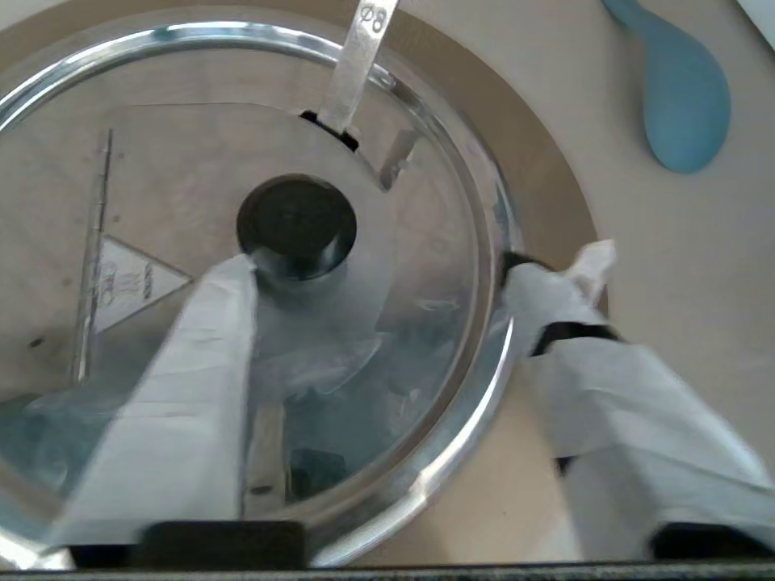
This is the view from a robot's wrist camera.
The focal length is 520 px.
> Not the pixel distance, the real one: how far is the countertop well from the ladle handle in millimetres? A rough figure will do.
101mm.
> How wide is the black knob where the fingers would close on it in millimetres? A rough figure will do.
44mm.
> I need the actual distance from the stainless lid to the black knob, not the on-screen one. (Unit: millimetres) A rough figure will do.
112mm.
